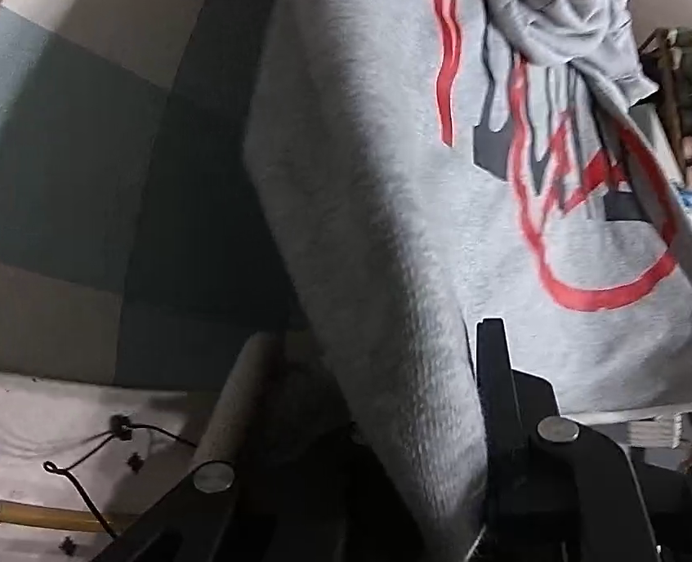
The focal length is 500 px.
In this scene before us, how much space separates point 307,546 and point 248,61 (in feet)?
0.53

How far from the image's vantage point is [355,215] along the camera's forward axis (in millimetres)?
101

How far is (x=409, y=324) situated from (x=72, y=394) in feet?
0.34

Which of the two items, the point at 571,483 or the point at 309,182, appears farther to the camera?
the point at 309,182

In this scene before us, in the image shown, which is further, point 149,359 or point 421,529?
point 149,359

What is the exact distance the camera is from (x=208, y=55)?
0.526ft

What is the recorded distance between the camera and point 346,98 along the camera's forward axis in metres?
0.10

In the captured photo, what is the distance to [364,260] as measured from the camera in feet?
0.33

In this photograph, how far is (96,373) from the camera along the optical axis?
0.451 feet

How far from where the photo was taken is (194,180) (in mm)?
160

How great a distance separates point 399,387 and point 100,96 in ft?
0.39

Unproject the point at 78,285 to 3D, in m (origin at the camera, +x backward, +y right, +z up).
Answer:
(-0.133, -0.079, -0.004)

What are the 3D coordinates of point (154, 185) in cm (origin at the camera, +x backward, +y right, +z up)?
(-15.0, -6.2, 2.8)

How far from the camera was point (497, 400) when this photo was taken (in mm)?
105

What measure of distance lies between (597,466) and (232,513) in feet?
0.21

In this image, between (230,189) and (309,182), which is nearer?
(309,182)

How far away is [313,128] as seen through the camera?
0.356ft

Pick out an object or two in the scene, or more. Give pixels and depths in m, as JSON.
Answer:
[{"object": "grey knit sweatshirt", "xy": [372, 107], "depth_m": 0.100}]
